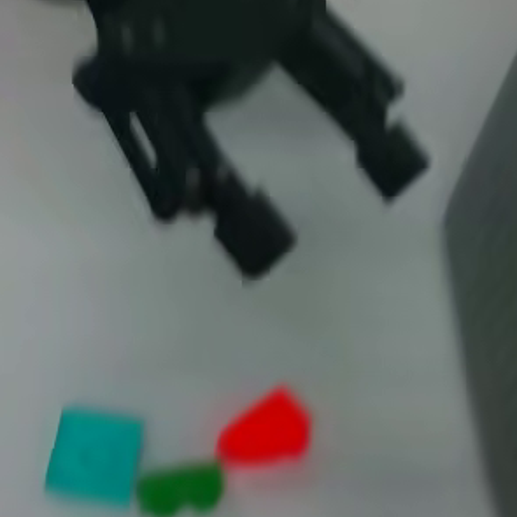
At its longest, the red block @ column 270, row 432 measures roughly four centimetres.
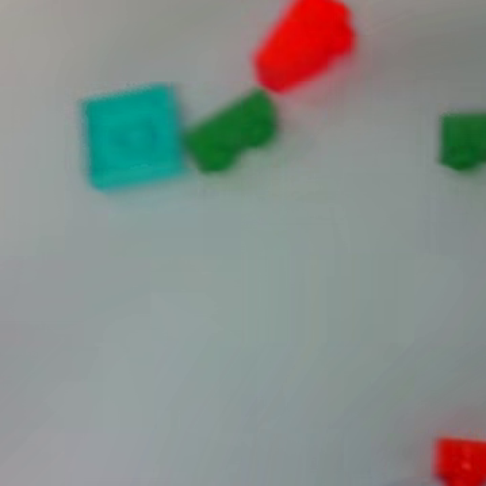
At its longest, the green block @ column 247, row 125 measures roughly three centimetres.
